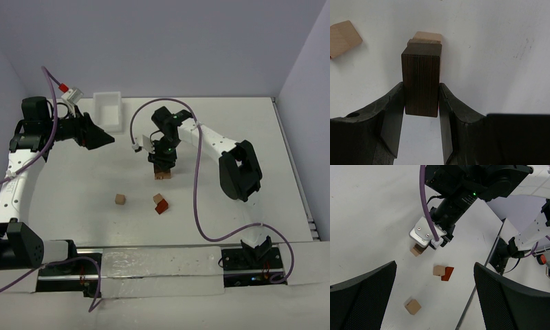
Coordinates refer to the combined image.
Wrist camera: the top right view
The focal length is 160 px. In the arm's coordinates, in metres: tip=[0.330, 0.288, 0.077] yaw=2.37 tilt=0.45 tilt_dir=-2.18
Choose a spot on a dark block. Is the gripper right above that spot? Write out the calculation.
Dark block: at (421, 78)
Spot straight below the gripper: (422, 86)
Offset right in the image: about 0.003 m
Offset up in the image: about 0.017 m
Image right, in the arm's axes = (cos(yaw), sin(yaw)) = (cos(2.37), sin(2.37)) = (-0.717, 0.697)
Image up, in the arm's axes = (-sin(yaw), cos(yaw)) = (-0.697, -0.717)
Move = offset right * image right + offset up * image up = 0.003 * (-0.717, 0.697) + 0.017 * (-0.697, -0.717) = (-0.014, -0.010) m
New position = tip + move = (0.330, 0.288) + (-0.014, -0.010) = (0.316, 0.278) m
Length of the move = sqrt((-0.014)^2 + (-0.010)^2) = 0.017 m
Lined up (within 0.02 m)? 0.017 < 0.02, so yes
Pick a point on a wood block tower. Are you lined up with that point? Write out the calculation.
Wood block tower: at (426, 37)
Spot straight below the gripper: (422, 86)
Offset right in the image: about 0.000 m
Offset up in the image: about 0.035 m
Image right, in the arm's axes = (cos(yaw), sin(yaw)) = (cos(2.37), sin(2.37)) = (-0.717, 0.697)
Image up, in the arm's axes = (-sin(yaw), cos(yaw)) = (-0.697, -0.717)
Move = offset right * image right + offset up * image up = 0.000 * (-0.717, 0.697) + 0.035 * (-0.697, -0.717) = (-0.024, -0.025) m
New position = tip + move = (0.330, 0.288) + (-0.024, -0.025) = (0.306, 0.263) m
Length of the move = sqrt((-0.024)^2 + (-0.025)^2) = 0.035 m
Lined up (within 0.02 m)? 0.035 >= 0.02, so no
